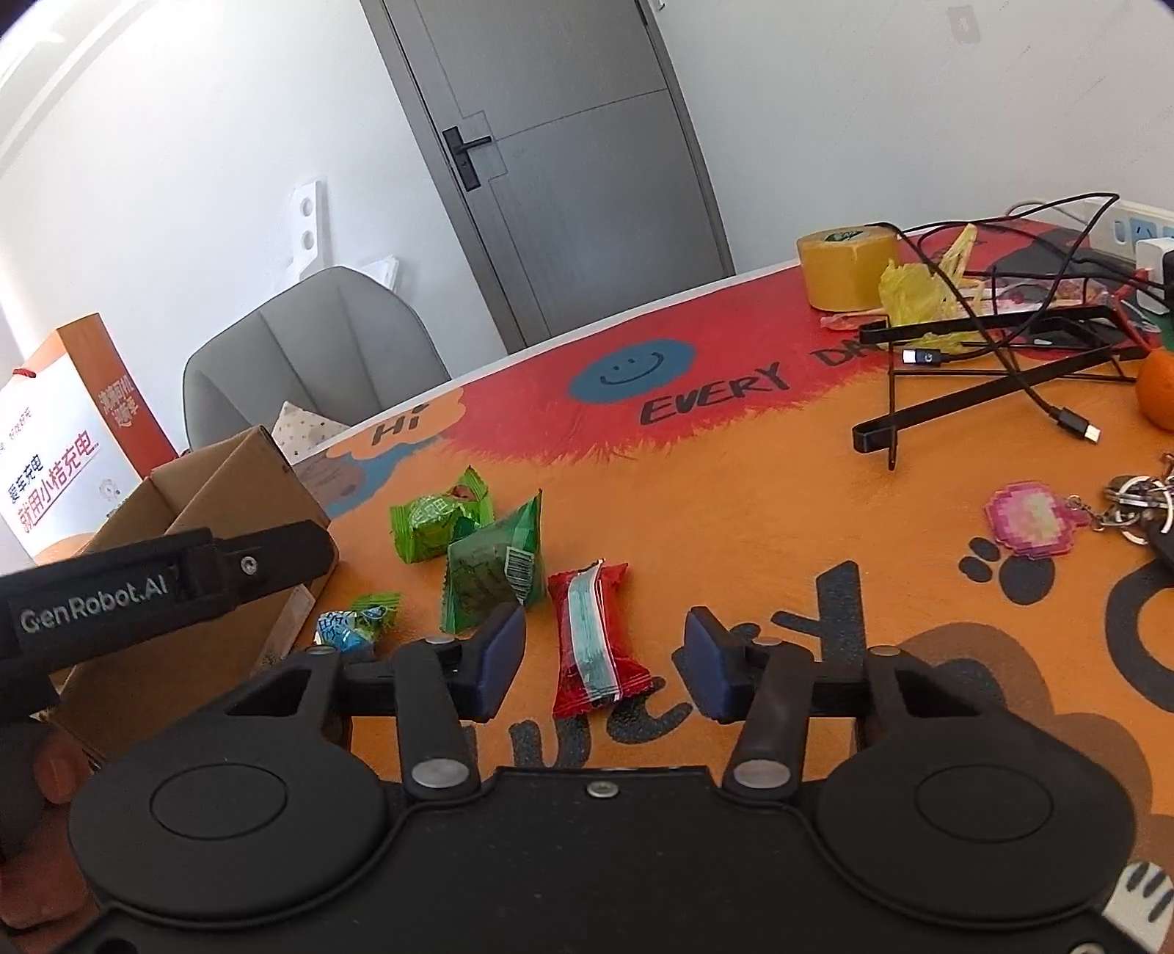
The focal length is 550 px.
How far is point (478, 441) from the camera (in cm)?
38.5
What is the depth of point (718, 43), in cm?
106.9
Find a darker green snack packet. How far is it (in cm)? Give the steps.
Pixel: (495, 564)
Edges: (447, 565), (541, 560)
Size in pixels = √((541 - 447)² + (565 - 560)²) = 94 px
True size ≈ 4.1 cm
Depth = focal length × true size / size in pixels = 550 × 4.1 / 94 = 24.0 cm
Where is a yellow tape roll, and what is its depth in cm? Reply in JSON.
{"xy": [845, 263], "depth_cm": 33.8}
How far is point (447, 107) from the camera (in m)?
1.433
